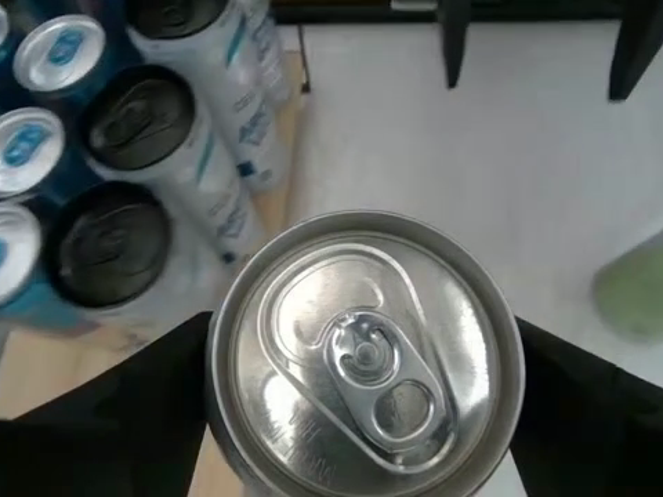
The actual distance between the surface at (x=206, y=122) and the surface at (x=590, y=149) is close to 33.6 centimeters.
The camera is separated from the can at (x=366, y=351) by 8.4 centimeters.
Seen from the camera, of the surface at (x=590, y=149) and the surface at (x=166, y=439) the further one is the surface at (x=590, y=149).
